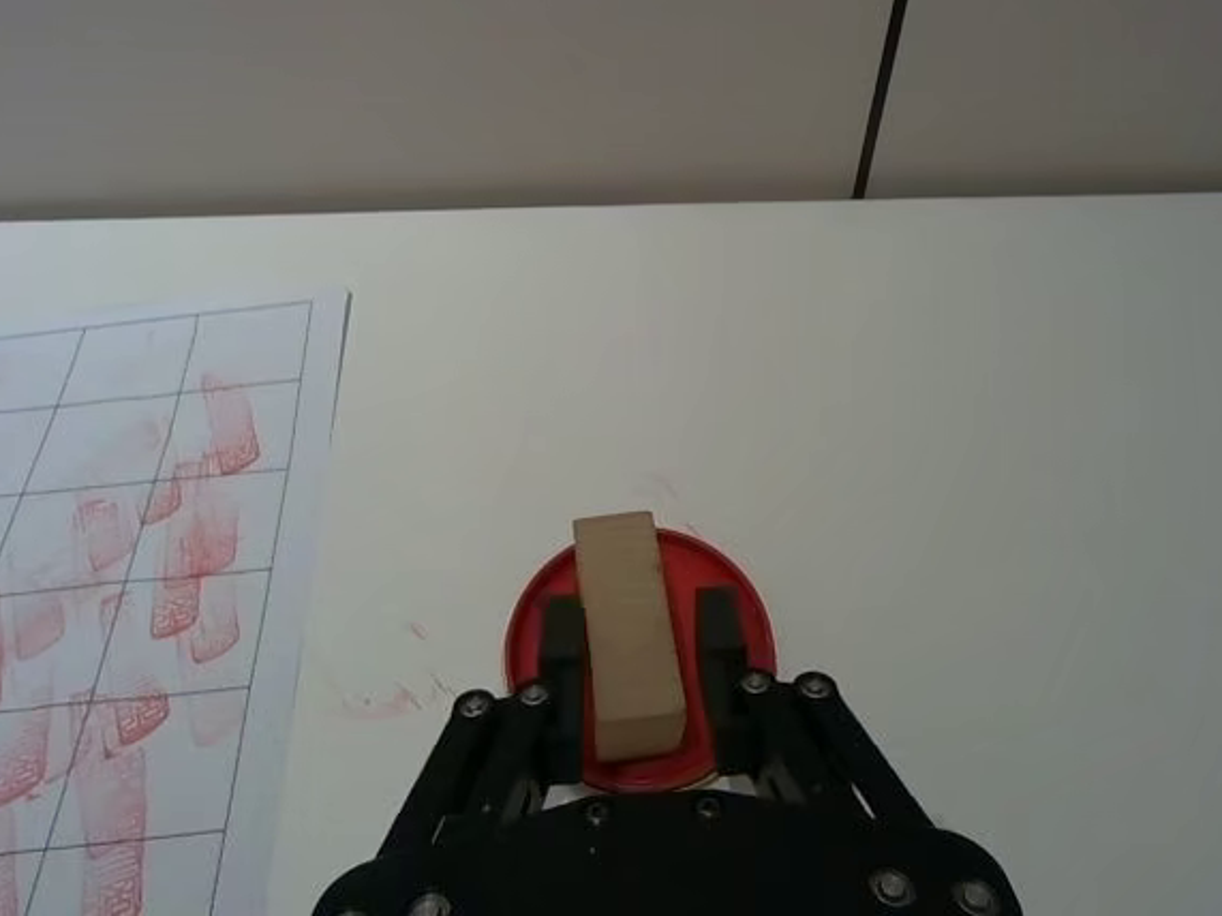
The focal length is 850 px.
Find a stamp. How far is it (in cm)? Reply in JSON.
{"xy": [623, 628], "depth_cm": 17.3}
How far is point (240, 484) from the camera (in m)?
0.253
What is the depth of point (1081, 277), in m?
0.292
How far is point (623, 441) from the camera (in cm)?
26.0
